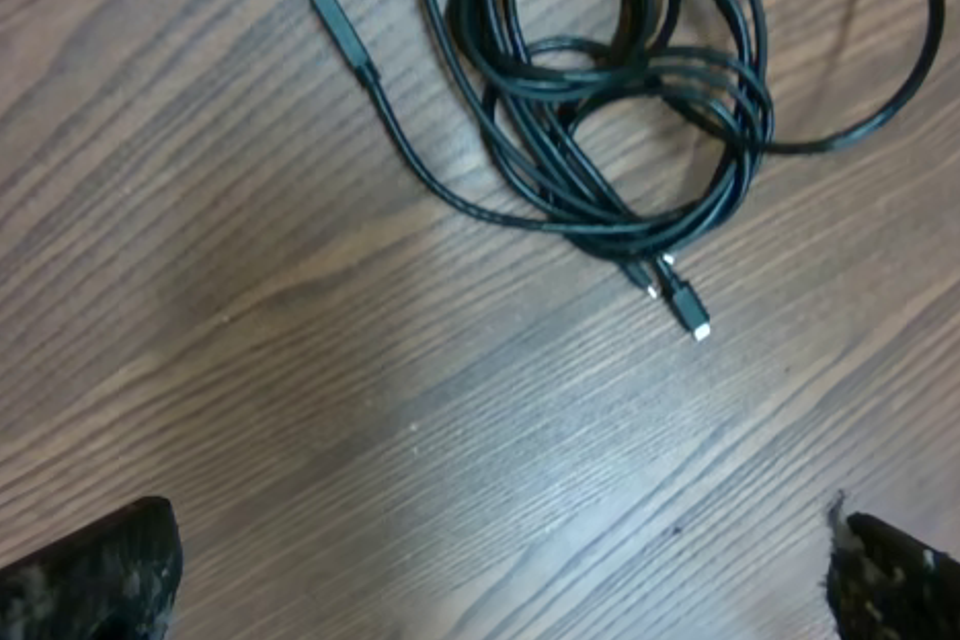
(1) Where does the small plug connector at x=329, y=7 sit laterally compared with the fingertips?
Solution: 6.5 cm to the left or so.
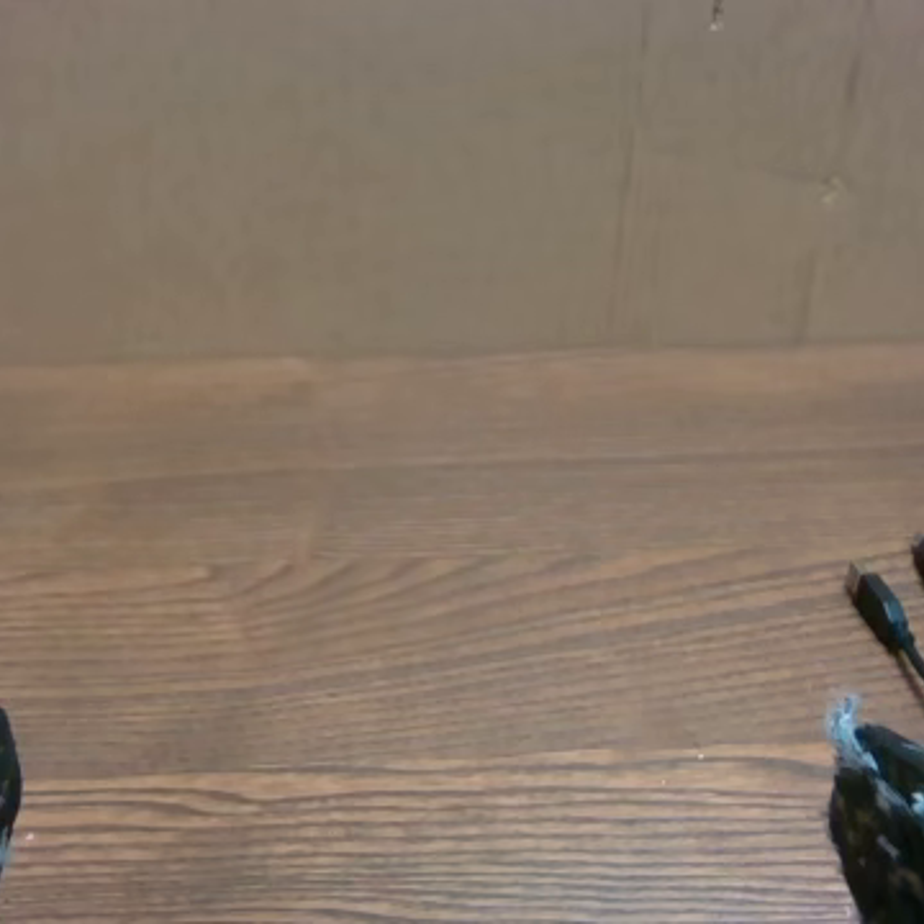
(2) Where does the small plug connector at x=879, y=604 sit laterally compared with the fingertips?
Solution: 18.7 cm to the right or so.
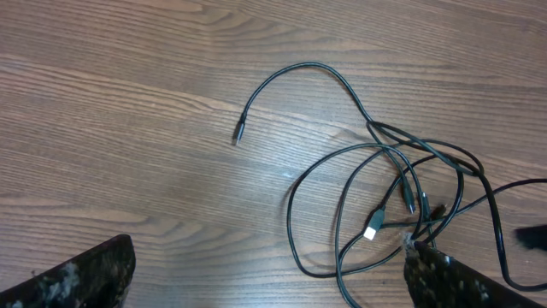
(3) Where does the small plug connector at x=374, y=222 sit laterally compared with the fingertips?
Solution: 13.3 cm to the right or so.
